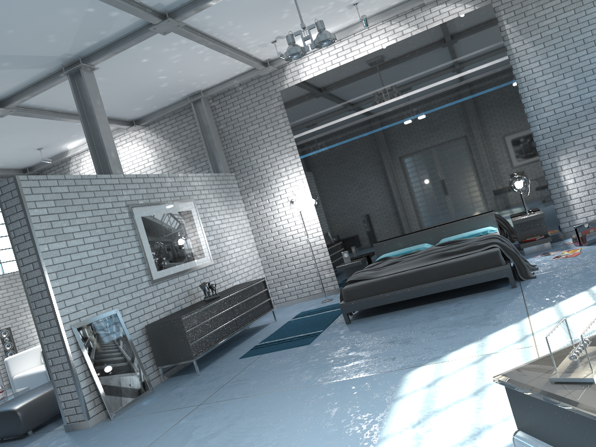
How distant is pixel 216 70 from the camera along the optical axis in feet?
26.8

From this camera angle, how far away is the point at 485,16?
7321 millimetres

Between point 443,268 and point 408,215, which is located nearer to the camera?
point 443,268

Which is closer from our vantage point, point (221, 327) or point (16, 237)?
point (16, 237)

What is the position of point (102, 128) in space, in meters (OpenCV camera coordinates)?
(-2.38, -1.16, 6.28)

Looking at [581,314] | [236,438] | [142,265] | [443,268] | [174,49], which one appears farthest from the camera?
[174,49]

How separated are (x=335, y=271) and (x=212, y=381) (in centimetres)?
364

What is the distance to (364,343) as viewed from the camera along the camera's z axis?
4945 mm

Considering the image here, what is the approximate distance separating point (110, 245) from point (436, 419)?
13.8 feet

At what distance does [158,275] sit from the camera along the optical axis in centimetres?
640

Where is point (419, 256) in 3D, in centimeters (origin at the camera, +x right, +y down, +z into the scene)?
(147, 41, 627)

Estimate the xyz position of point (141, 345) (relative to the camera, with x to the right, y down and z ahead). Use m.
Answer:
(-1.77, 1.37, 5.81)

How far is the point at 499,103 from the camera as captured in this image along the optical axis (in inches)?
290

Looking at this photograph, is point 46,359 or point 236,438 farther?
point 46,359

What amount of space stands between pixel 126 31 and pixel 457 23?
4.59m

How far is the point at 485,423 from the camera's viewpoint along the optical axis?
2658 mm

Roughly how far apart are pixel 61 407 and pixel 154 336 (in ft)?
3.92

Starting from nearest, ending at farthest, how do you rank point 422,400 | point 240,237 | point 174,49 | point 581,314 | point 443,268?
1. point 422,400
2. point 581,314
3. point 443,268
4. point 174,49
5. point 240,237

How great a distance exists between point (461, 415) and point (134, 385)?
369 centimetres

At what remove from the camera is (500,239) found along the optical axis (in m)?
6.00

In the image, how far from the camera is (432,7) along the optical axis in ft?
25.2

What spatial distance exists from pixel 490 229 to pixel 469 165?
43.1 inches

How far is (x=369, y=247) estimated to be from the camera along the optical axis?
8233mm
